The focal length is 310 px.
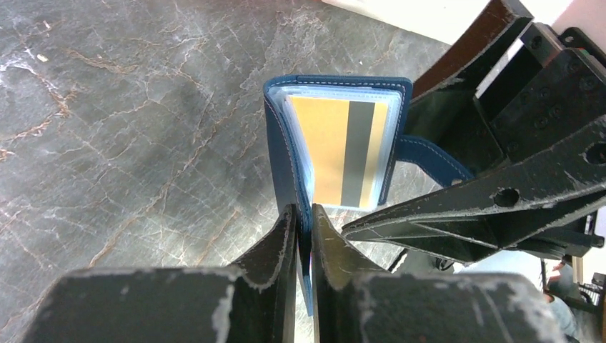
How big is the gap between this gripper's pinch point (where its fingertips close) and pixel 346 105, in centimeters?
5.7

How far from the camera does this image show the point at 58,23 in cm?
14.8

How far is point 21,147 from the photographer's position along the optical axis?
0.14 metres

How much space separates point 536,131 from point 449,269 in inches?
12.80

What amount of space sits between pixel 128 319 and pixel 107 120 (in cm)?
16.5

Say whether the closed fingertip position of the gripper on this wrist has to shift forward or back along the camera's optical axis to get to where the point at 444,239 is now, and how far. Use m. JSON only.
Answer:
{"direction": "forward", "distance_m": 0.028}

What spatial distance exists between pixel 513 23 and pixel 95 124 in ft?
0.70

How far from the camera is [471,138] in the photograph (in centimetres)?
17.8

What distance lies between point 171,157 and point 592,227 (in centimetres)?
42.2

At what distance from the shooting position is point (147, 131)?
177mm

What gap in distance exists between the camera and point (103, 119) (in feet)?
0.53

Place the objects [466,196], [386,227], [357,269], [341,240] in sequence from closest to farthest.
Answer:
[357,269]
[341,240]
[466,196]
[386,227]

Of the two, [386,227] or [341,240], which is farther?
[386,227]

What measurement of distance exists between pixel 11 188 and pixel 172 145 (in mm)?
75

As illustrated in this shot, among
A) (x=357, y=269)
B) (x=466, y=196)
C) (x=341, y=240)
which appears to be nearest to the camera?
(x=357, y=269)

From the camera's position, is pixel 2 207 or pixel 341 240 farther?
pixel 2 207

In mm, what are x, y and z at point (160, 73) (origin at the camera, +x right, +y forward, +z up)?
(-86, 179, 58)

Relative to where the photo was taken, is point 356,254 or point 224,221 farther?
point 224,221

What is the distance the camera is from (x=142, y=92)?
0.17m

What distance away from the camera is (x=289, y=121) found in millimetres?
154

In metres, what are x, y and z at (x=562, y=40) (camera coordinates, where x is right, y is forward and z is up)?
(0.119, 0.143, 0.062)

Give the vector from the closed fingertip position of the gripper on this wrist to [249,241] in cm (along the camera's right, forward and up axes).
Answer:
(-4.1, 7.8, -3.3)

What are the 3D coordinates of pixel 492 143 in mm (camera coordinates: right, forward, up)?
(99, 165, 16)

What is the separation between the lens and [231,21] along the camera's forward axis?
0.20 m

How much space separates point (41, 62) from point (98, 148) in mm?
46

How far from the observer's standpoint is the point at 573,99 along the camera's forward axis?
127 millimetres

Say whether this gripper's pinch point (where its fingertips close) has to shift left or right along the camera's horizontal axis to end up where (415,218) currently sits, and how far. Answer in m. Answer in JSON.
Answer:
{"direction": "right", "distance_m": 0.054}
